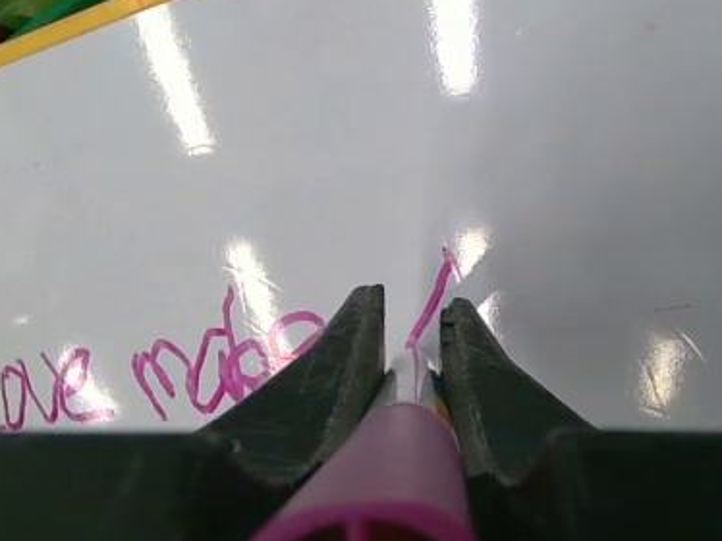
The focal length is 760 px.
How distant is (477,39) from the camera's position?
6.39 inches

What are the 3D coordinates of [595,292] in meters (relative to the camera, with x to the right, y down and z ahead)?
(0.053, 0.005, 0.168)

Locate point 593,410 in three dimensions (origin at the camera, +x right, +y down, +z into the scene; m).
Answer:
(0.055, 0.033, 0.177)

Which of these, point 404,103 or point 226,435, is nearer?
point 226,435

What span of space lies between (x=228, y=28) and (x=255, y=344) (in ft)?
0.284

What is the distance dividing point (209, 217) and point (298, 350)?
1.75 inches

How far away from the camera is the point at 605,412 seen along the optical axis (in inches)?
6.92

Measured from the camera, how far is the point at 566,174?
163mm

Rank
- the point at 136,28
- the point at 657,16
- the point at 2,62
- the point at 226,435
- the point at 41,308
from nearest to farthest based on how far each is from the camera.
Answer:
1. the point at 226,435
2. the point at 657,16
3. the point at 136,28
4. the point at 2,62
5. the point at 41,308

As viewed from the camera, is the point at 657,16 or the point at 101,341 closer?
the point at 657,16

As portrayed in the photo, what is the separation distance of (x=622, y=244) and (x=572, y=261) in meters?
0.012

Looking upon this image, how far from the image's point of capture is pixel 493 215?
17.4cm

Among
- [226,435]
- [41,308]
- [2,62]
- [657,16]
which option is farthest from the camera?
[41,308]

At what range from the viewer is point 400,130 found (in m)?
0.178

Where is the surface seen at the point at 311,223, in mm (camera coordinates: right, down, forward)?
(-12, -12, 198)

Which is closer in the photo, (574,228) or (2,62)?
(574,228)

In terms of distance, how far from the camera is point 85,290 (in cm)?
24.6

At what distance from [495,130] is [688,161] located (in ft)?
0.138

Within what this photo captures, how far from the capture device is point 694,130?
0.148 m

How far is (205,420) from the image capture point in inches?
9.33

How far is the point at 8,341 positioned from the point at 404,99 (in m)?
0.173

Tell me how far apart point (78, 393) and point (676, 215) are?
19.9 centimetres

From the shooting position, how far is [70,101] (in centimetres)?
22.4
